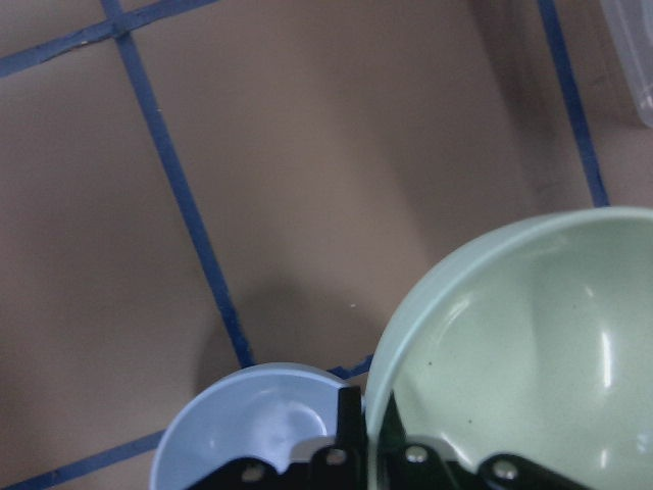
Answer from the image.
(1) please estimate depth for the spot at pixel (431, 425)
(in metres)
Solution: 0.186 m
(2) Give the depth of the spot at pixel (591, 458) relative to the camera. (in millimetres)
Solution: 184 mm
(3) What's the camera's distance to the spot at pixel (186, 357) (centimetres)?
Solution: 29.8 cm
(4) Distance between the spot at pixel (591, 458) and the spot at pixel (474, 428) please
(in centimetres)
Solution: 4.6 cm
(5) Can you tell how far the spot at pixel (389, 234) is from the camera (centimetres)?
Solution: 29.7 cm
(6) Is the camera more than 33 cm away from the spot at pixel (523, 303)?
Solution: No
